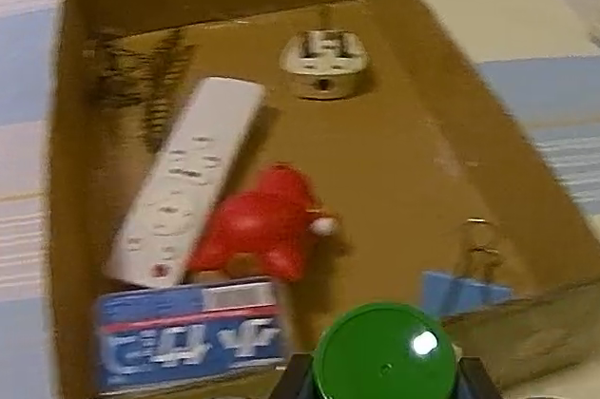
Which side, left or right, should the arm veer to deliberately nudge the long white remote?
left
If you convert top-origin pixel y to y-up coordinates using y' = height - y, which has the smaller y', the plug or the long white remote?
the long white remote
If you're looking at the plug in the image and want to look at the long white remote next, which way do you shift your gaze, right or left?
left
